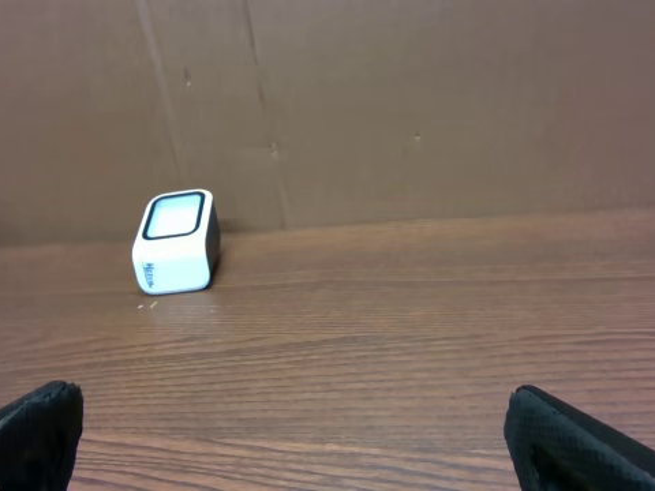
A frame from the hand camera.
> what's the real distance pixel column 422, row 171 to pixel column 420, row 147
about 1.2 inches
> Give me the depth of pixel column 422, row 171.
about 23.4 inches
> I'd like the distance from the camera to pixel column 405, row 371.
about 14.3 inches
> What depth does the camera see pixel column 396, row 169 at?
about 23.6 inches
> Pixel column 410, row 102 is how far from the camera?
about 22.0 inches
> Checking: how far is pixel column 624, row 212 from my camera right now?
about 22.6 inches
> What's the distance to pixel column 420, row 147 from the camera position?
about 22.9 inches
